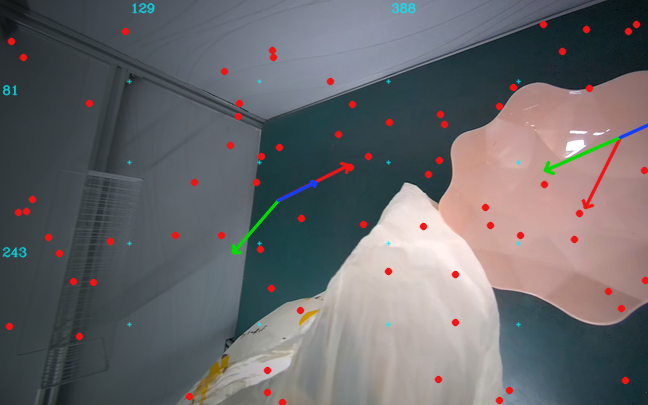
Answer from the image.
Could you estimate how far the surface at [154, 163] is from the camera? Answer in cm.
61.3 cm, roughly.
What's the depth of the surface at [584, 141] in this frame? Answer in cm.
Around 28.2 cm.
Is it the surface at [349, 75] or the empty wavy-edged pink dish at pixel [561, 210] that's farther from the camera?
I'd go with the surface at [349, 75].
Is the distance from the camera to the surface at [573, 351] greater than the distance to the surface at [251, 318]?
No
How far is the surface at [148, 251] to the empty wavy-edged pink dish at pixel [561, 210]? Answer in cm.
Roughly 85.8 cm in a straight line.
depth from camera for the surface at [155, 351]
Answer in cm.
Roughly 62.6 cm from the viewpoint.
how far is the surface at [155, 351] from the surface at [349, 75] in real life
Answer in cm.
Just about 85.3 cm.
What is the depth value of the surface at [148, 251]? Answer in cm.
I'd estimate 60.9 cm.
